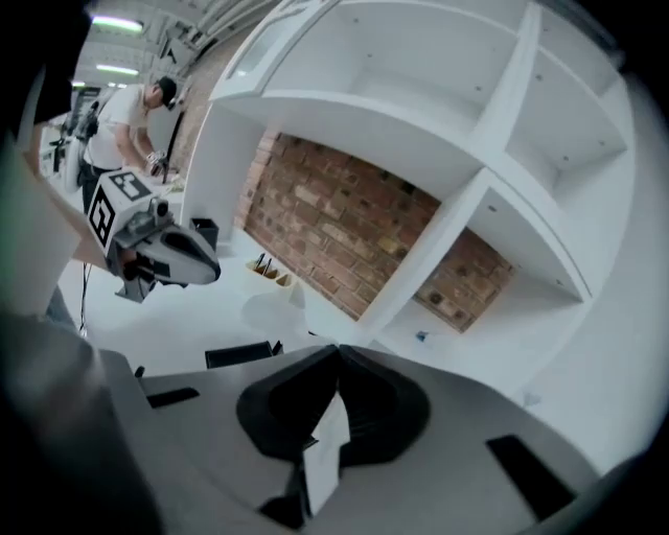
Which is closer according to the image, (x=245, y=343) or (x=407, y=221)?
(x=245, y=343)

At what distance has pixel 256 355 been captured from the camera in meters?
0.248

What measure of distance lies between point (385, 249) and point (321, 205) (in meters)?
0.266

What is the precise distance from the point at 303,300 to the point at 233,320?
237mm

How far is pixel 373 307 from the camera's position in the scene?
1.134 feet

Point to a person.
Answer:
(121, 121)

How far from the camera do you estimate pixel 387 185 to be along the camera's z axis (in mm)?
431

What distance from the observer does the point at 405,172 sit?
30.9 centimetres

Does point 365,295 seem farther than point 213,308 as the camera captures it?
Yes

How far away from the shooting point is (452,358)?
23.8 cm

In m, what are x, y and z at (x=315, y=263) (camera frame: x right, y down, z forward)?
(-0.083, -0.012, 0.589)

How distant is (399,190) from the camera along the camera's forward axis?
0.420m

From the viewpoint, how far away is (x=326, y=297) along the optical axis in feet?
1.958

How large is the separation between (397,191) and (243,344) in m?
0.588

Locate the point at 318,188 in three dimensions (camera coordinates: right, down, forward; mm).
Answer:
(-66, -277, 521)

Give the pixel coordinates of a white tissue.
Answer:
(328,448)

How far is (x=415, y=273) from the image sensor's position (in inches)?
7.12

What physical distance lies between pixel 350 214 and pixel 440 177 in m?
0.307
